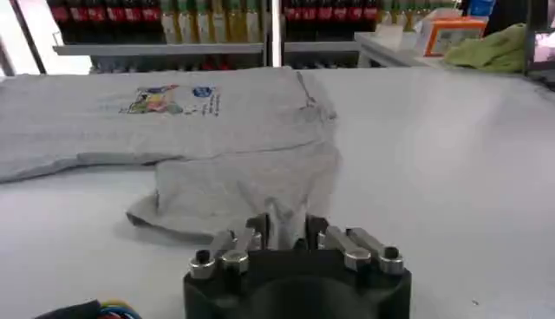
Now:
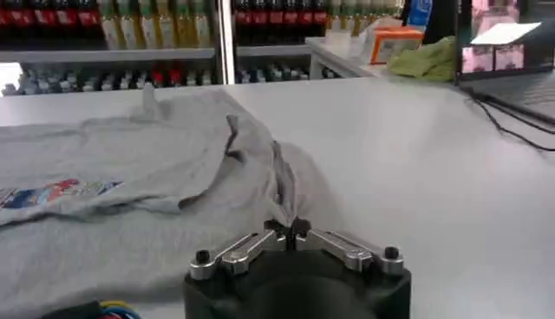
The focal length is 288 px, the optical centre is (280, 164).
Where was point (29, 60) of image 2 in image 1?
[98, 53]
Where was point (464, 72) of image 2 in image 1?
[536, 61]
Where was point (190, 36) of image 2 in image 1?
[240, 32]
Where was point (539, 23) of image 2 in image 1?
out of view
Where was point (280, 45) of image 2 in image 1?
[328, 41]
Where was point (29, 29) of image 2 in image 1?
[101, 25]
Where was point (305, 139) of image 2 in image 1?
[358, 119]
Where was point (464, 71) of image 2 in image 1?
[536, 60]
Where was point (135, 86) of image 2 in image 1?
hidden
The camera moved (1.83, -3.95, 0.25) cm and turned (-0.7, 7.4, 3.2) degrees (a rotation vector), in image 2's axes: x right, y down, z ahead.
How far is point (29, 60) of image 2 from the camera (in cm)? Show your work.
Same point in image 1: (98, 53)
Lens distortion: small
With the camera's turn undone = (98, 53) rotated by (0.7, -7.4, -3.2) degrees = (33, 50)
Shift in y = 50 - 60 = -10 px
Pixels from centre = 50 - 164 = -114 px
Depth = (focal length * move down - pixels from centre * move ahead) / shift = (288 * (-3.95) - (-114) * 0.25) / (-10) = (-1137.6 - (-28.5)) / (-10) = -1109.1 / (-10) = 110.9 cm
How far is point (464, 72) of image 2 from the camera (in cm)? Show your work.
Same point in image 1: (536, 61)
Lens distortion: small
With the camera's turn undone = (536, 61) rotated by (0.7, -7.4, -3.2) degrees = (471, 55)
Shift in y = 55 - 72 = -17 px
Pixels from centre = 55 - 164 = -109 px
Depth = (focal length * move down - pixels from centre * move ahead) / shift = (288 * (-3.95) - (-109) * 0.25) / (-17) = (-1137.6 - (-27.25)) / (-17) = -1110.35 / (-17) = 65.3 cm
